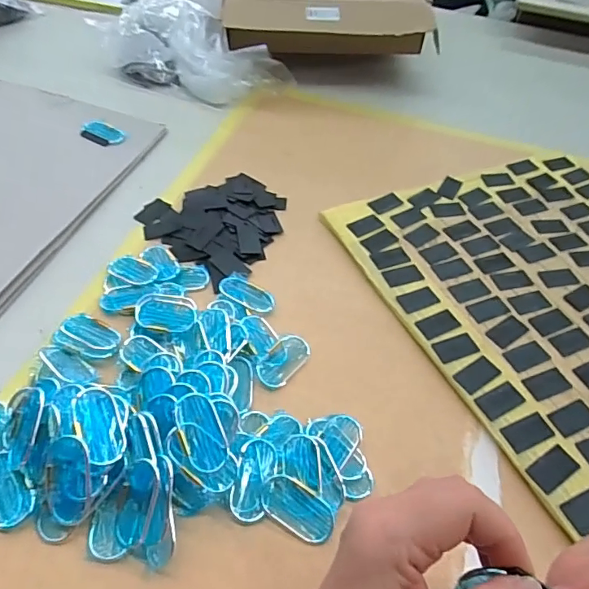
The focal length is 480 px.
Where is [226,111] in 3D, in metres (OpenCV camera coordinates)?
(-0.107, -0.286, 0.757)

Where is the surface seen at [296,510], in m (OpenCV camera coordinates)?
(0.001, 0.157, 0.352)

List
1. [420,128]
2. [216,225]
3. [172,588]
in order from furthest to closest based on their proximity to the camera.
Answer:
[420,128]
[216,225]
[172,588]

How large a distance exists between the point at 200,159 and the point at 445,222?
0.329m

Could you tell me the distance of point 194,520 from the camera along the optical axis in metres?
0.346

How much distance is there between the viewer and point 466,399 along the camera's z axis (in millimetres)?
429

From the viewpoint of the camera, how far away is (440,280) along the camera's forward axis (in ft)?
1.725

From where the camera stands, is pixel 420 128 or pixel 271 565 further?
pixel 420 128

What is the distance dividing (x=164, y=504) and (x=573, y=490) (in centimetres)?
31.2

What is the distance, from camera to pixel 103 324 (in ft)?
1.508

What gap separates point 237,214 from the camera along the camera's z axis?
1.863ft

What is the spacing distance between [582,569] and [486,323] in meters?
0.276

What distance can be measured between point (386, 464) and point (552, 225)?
1.275ft

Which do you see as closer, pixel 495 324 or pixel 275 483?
pixel 275 483

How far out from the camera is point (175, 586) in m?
0.322

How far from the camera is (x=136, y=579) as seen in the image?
1.054ft

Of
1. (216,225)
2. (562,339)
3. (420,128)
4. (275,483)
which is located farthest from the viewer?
(420,128)

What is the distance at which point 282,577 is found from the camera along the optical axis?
33.5 cm

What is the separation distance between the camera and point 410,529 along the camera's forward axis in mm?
210

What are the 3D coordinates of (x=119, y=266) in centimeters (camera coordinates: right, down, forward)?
(-18.2, -2.9, 50.4)

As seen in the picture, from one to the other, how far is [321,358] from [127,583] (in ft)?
0.763

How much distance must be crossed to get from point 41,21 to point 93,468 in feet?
2.987

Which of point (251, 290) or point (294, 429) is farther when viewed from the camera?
point (251, 290)
